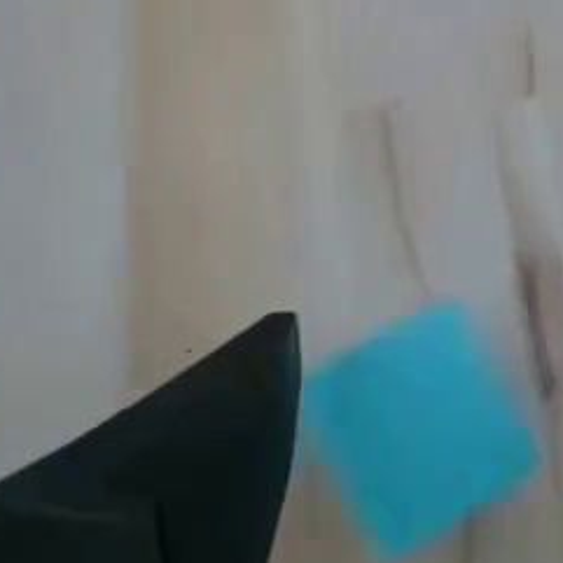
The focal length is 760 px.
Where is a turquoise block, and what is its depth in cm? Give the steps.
Position in the image: (421, 442)
Opposite edges: (369, 339), (465, 515)
Size in the image = sqrt((465 - 369)**2 + (515 - 339)**2) = 200 px
True size ~ 3.7 cm
Distance = focal length * true size / size in the image = 760 * 3.7 / 200 = 14.1 cm
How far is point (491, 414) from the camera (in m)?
0.143
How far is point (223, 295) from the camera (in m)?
0.146
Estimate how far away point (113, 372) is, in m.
0.139
